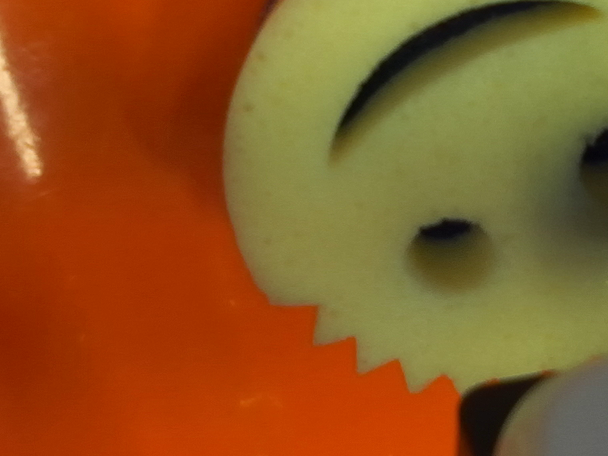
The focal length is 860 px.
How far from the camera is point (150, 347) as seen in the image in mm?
220

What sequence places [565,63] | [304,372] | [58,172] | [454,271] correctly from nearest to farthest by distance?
[565,63] < [454,271] < [58,172] < [304,372]

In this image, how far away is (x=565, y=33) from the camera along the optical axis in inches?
5.39

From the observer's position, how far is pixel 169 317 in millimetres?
216

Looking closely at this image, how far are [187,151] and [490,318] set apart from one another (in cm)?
7.6

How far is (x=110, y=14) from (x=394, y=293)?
81 mm

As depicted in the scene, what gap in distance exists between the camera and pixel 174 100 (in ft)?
0.612

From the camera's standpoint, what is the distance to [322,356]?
22.5 centimetres

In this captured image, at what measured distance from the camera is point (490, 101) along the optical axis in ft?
0.474

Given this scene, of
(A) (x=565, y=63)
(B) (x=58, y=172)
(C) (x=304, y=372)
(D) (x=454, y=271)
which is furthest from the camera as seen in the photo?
(C) (x=304, y=372)

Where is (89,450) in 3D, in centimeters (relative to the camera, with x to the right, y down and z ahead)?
(-5.6, 5.8, 23.5)

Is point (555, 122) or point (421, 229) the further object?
point (421, 229)

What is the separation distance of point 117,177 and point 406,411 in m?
0.103

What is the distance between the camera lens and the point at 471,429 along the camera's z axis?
0.323ft

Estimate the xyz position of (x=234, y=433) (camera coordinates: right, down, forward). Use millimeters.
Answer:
(-18, 55, 236)

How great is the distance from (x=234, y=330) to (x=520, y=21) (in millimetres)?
114

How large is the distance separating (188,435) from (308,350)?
0.041m

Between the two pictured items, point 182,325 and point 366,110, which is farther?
point 182,325

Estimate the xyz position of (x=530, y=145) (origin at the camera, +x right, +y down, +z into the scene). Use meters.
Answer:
(0.041, -0.015, 0.149)

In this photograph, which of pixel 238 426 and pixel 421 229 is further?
pixel 238 426

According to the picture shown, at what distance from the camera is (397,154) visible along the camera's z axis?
150 mm

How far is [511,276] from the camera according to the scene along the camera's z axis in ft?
0.539

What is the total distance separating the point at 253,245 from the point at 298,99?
29 mm
